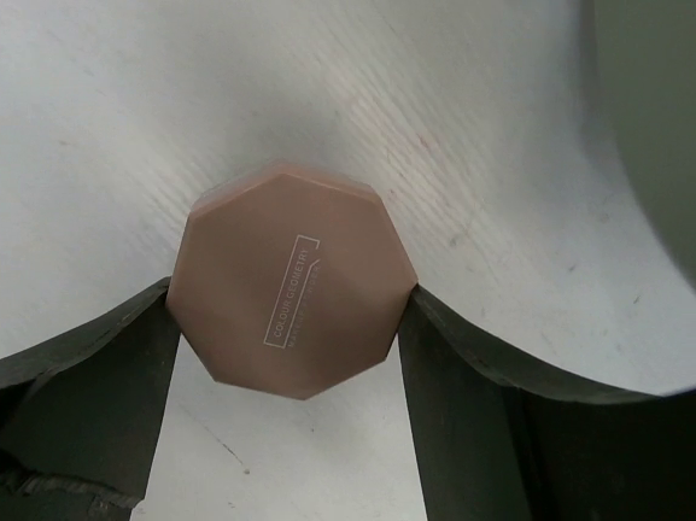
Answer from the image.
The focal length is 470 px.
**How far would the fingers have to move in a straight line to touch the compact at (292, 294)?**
0.9 in

